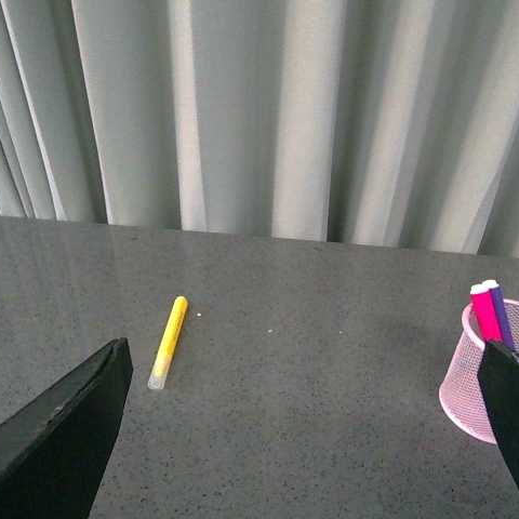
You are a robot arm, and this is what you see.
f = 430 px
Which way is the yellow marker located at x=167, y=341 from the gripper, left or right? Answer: From what I can see, left.
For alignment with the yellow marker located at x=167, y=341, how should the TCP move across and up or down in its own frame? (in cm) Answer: You'd move 10.8 centimetres to the left and 22.4 centimetres down.
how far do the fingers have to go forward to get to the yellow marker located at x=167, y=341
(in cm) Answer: It's 27.4 centimetres.
